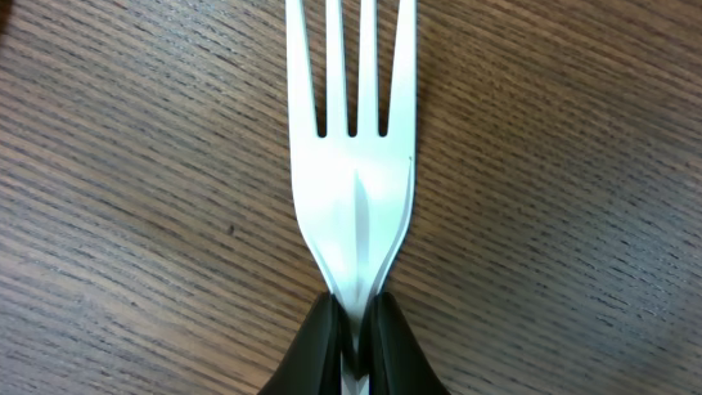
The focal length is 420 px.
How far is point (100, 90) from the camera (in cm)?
9.3
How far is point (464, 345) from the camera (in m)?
0.104
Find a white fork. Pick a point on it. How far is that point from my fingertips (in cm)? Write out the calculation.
Where the fingertips would meet: at (355, 312), depth ~ 9.5 cm
White fork: at (354, 171), depth ~ 9.2 cm
Forward = object depth - fingertip depth = 9.2 - 9.5 = -0.3 cm
Right of the fingertips ~ 0.0 cm
Down from the fingertips ~ -3.2 cm
Straight-line distance = sqrt(forward**2 + right**2 + down**2) = sqrt((-0.3)**2 + 0.0**2 + (-3.2)**2) = 3.2 cm
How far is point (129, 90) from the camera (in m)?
0.093
